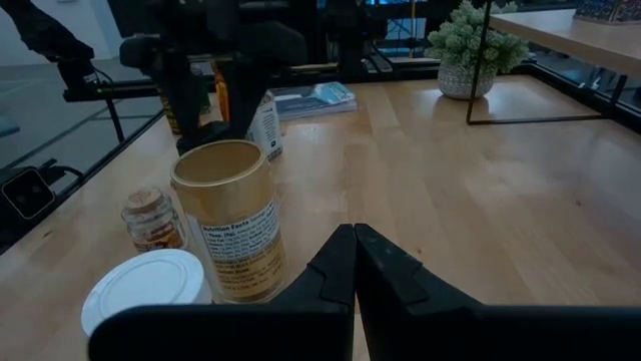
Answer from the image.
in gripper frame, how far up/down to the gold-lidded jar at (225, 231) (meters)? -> It's 0.04 meters down in the gripper's frame.
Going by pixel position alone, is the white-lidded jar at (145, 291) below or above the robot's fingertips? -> The white-lidded jar at (145, 291) appears below the robot's fingertips in the 2D image.
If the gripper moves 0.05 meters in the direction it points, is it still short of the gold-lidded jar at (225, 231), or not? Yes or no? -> yes
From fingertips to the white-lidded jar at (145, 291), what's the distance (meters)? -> Something like 0.08 meters.
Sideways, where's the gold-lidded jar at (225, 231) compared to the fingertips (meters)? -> 0.07 meters left, more or less.
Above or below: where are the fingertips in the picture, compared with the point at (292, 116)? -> The fingertips appear below the point at (292, 116) in the picture.
